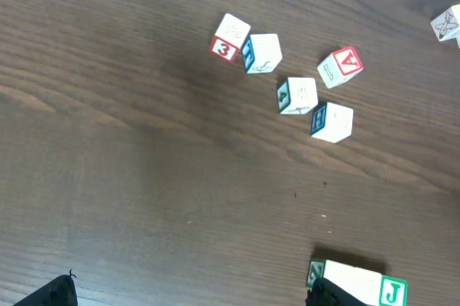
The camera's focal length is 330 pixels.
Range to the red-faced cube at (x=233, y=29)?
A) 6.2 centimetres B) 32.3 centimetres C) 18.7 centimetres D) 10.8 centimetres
B
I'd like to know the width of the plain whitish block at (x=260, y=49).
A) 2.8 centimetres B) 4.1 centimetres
B
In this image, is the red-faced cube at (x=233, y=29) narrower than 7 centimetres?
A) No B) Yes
B
